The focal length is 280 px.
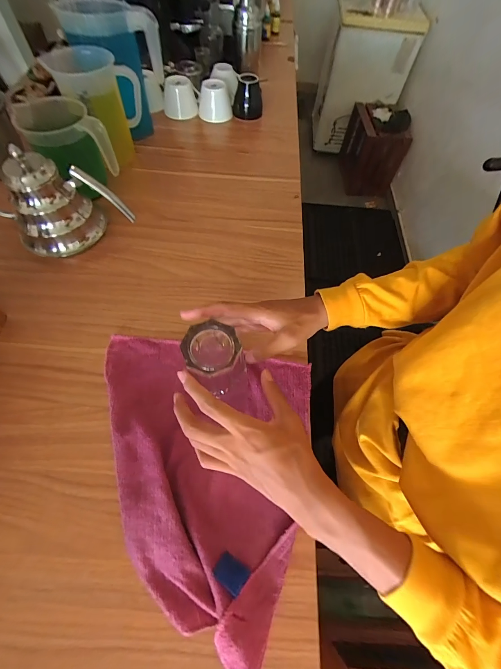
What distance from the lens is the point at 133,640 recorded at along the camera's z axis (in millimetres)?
283

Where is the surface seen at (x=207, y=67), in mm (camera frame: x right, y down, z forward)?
(-138, -863, 911)

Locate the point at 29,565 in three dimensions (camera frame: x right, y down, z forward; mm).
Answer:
(-240, 250, 306)

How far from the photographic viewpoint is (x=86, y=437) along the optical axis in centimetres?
37.1

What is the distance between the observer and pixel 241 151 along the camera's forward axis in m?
0.687

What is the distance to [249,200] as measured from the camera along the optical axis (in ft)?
1.991

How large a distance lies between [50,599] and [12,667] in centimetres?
5.3

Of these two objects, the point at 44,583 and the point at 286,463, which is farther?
the point at 44,583

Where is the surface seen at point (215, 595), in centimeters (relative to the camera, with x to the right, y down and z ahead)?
(-3.6, 27.0, 29.2)

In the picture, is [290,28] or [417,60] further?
[417,60]

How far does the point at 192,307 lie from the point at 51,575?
368 mm

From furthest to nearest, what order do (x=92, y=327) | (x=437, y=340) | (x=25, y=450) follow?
(x=92, y=327), (x=25, y=450), (x=437, y=340)

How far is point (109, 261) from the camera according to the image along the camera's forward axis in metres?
0.511

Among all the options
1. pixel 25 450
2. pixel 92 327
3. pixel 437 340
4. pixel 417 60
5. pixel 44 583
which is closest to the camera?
pixel 437 340

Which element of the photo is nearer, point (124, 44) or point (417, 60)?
point (124, 44)

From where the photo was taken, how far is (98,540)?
320mm

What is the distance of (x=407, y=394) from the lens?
0.961ft

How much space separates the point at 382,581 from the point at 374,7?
277.5cm

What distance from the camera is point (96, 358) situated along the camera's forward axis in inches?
16.62

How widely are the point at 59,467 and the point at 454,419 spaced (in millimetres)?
442

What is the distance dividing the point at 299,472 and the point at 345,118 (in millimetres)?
2718

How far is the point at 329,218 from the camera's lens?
6.690ft

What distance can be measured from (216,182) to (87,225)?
290 millimetres
